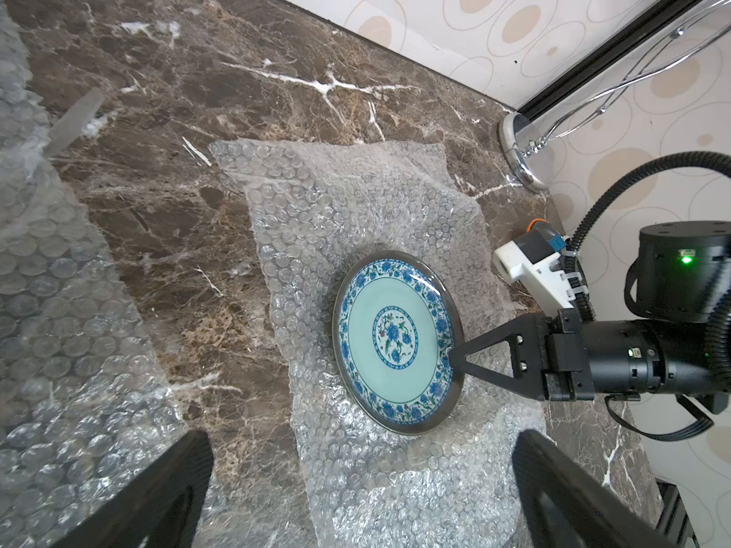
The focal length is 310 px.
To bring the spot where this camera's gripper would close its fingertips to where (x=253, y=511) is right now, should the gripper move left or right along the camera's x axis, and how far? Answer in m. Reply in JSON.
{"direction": "left", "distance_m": 0.067}

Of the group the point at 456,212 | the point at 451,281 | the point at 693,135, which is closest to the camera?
the point at 451,281

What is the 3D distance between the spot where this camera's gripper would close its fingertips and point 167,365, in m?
0.147

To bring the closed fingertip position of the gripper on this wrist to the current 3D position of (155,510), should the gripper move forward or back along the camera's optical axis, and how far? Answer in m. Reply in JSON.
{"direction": "back", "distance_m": 0.025}

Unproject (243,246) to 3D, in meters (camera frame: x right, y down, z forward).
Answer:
(-0.092, -0.019, 0.230)

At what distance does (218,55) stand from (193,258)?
177 mm

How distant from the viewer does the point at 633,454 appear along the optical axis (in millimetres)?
498

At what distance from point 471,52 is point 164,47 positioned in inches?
18.66

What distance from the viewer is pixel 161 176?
211 millimetres

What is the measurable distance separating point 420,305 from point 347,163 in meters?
0.156

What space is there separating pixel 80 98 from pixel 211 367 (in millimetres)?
185

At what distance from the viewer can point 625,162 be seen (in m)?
0.582

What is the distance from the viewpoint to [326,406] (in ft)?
0.759

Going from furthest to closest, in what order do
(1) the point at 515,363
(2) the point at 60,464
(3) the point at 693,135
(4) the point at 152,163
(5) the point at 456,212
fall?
1. (3) the point at 693,135
2. (5) the point at 456,212
3. (1) the point at 515,363
4. (4) the point at 152,163
5. (2) the point at 60,464

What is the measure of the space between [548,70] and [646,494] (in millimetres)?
708

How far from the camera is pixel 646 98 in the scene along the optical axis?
554 mm

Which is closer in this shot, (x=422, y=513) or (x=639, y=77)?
(x=422, y=513)

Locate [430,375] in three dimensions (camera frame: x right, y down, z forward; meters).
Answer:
(0.062, 0.091, 0.294)

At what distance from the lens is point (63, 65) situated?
19.6 cm

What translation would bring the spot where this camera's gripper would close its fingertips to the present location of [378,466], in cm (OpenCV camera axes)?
(1.1, 9.2, 14.6)

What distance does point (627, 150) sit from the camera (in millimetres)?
579

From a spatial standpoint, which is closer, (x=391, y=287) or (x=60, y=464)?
(x=60, y=464)

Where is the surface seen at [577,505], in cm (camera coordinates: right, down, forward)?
(4.7, 4.9, 6.9)

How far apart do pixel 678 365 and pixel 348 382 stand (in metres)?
0.245

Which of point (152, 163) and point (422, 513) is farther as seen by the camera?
point (422, 513)

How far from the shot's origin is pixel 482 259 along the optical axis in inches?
15.93

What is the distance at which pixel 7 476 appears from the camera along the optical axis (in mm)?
134
